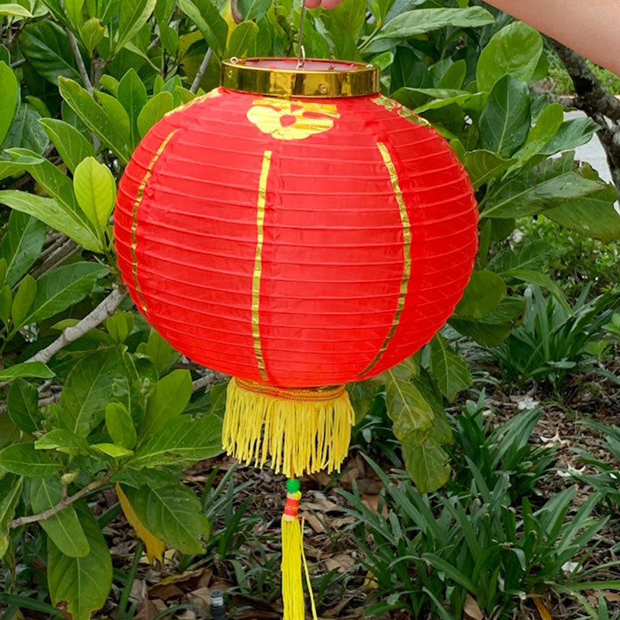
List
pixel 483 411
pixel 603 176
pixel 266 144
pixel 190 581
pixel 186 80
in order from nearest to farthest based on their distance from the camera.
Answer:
pixel 266 144 → pixel 186 80 → pixel 190 581 → pixel 483 411 → pixel 603 176

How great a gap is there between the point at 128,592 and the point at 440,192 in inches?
56.9

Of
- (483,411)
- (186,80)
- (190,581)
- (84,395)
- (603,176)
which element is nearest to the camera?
(84,395)

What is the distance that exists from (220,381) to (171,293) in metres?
0.69

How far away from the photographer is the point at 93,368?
60.4 inches

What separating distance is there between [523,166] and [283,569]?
77cm

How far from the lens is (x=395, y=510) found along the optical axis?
2587 millimetres

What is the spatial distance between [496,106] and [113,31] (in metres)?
0.66

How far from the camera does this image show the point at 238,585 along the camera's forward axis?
244 cm

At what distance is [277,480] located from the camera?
2.92 m

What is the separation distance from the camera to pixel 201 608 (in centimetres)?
236

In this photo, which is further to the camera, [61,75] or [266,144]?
[61,75]

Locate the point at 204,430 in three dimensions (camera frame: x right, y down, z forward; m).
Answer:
(-0.15, 0.18, 1.45)

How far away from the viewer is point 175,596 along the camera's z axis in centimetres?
242

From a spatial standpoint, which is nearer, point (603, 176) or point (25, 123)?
point (25, 123)

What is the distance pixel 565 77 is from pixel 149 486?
7.18m

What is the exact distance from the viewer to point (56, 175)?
1343mm

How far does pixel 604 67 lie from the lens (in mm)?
1022

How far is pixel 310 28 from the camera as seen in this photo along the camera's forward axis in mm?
1641

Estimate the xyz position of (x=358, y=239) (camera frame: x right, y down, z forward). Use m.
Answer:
(0.05, -0.08, 1.06)

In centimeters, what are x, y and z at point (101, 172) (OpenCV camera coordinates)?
(-27, -17, 126)

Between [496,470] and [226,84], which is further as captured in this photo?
[496,470]

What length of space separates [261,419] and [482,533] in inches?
51.0
